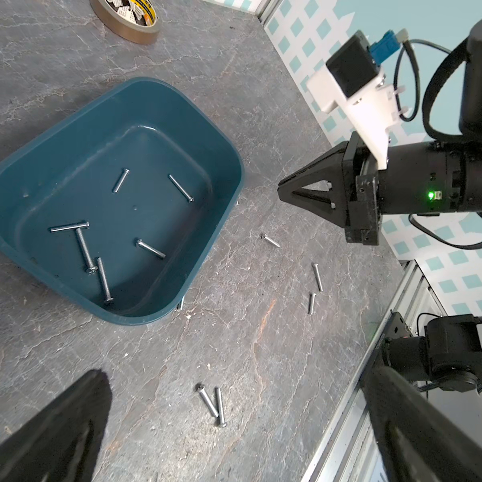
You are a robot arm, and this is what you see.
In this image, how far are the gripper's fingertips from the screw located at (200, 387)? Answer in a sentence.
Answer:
The screw located at (200, 387) lies roughly 0.212 m from the fingertips.
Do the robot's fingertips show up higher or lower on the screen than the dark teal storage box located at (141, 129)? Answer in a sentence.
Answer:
In the 2D image, the robot's fingertips appear lower than the dark teal storage box located at (141, 129).
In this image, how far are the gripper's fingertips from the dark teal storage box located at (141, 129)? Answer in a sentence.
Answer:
The dark teal storage box lies roughly 0.327 m from the fingertips.
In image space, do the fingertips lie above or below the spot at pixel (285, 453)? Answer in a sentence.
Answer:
The fingertips appear above the spot at pixel (285, 453) in the photo.
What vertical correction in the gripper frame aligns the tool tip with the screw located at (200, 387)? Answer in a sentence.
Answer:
The gripper's vertical error to the screw located at (200, 387), expressed in its own frame, is 0.172 m down.
